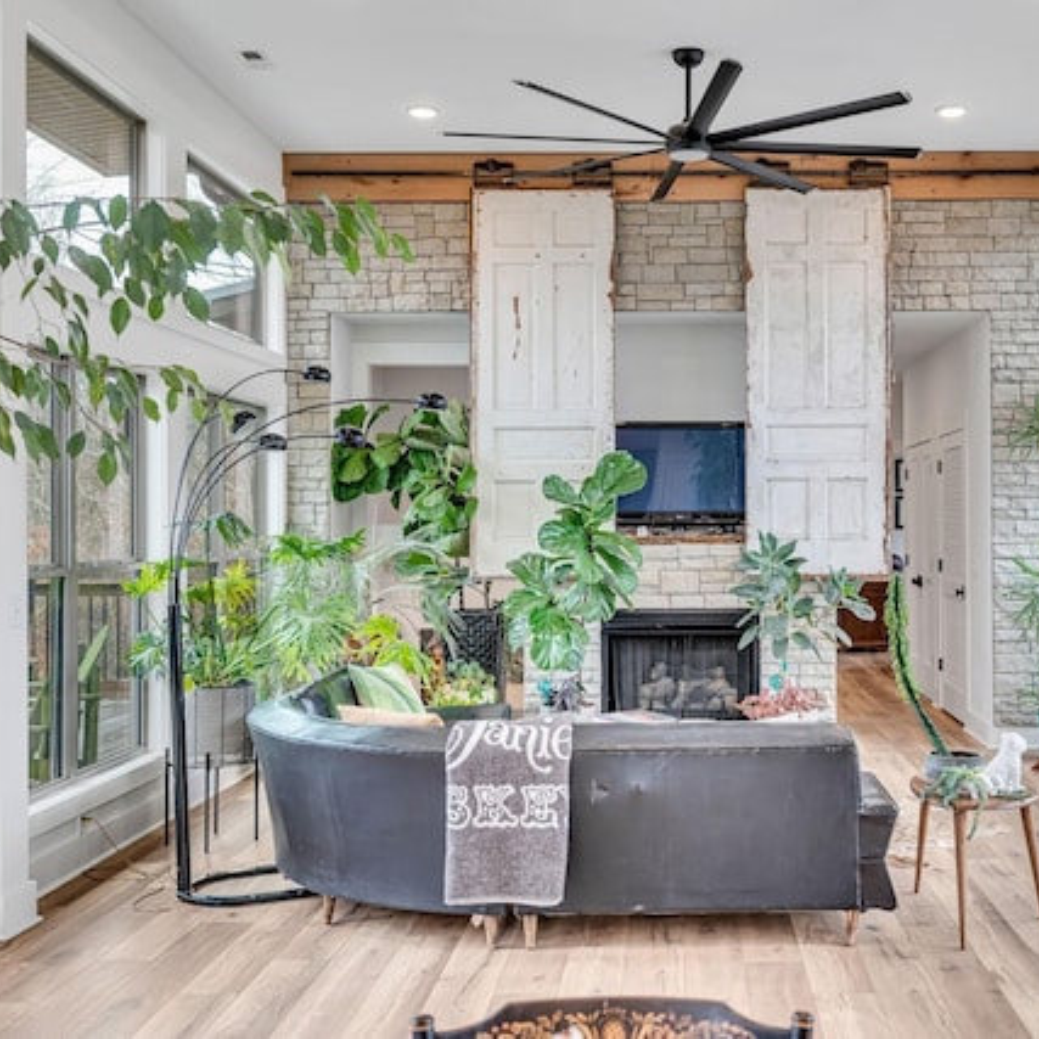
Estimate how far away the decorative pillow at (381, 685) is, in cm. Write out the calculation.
Opposite edges: (347, 666), (426, 712)
True span ≈ 36.4 cm
Span in pixels = √((426 − 347)² + (712 − 666)²) = 91 px
Focal length ≈ 1150 px
Depth = focal length × true span ÷ span in pixels = 1150 × 36.4 ÷ 91 = 460.0 cm
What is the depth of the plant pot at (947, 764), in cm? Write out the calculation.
Opposite edges: (922, 766), (981, 762)
True span ≈ 18.7 cm
Span in pixels = √((981 − 922)² + (766 − 762)²) = 59 px
Depth = focal length × true span ÷ span in pixels = 1150 × 18.7 ÷ 59 = 364.5 cm
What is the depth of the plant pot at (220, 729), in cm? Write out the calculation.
Opposite edges: (219, 686), (219, 765)
True span ≈ 30.9 cm
Span in pixels = 765 − 686 = 79 px
Depth = focal length × true span ÷ span in pixels = 1150 × 30.9 ÷ 79 = 449.8 cm
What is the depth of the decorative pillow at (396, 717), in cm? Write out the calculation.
Opposite edges: (338, 714), (442, 720)
True span ≈ 35.9 cm
Span in pixels = √((442 − 338)² + (720 − 714)²) = 104 px
Depth = focal length × true span ÷ span in pixels = 1150 × 35.9 ÷ 104 = 397.0 cm
